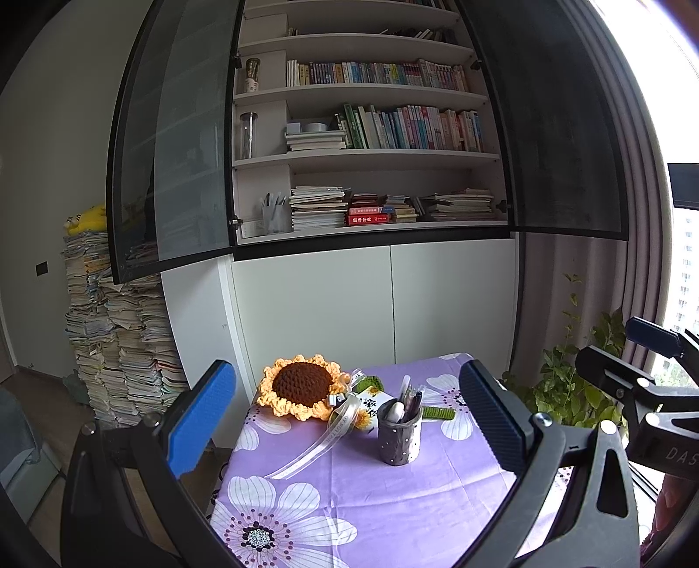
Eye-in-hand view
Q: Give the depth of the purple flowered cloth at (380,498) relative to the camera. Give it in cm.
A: 29.9
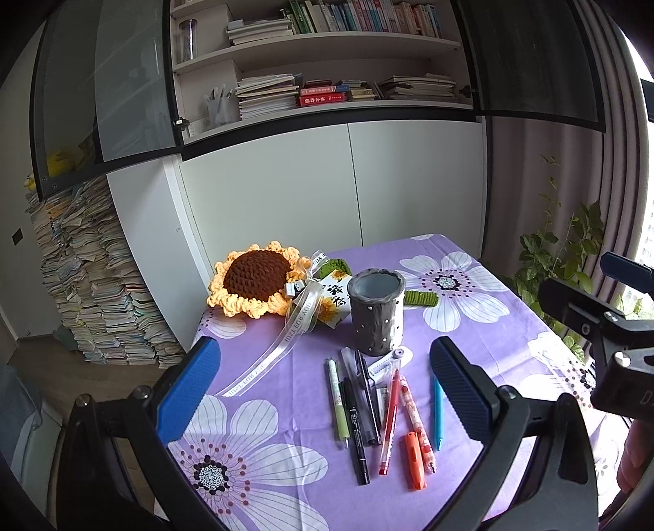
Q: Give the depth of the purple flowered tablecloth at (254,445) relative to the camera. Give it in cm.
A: 22.0
